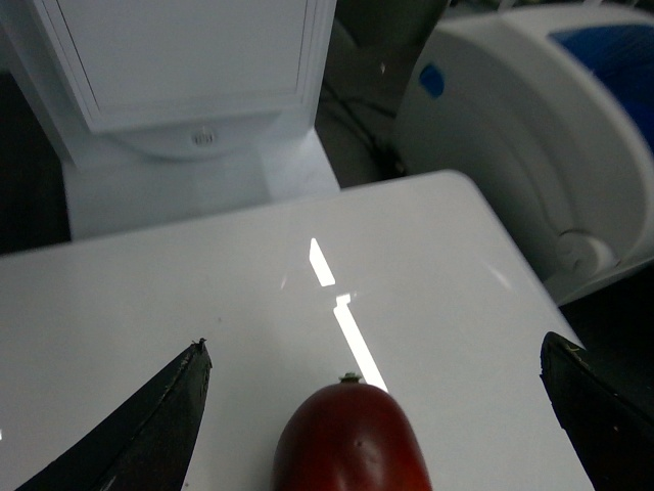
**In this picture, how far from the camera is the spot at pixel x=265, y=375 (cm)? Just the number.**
20.0

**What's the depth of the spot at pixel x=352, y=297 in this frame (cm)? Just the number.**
23.3

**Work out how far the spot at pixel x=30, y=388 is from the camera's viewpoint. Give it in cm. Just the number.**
18.0

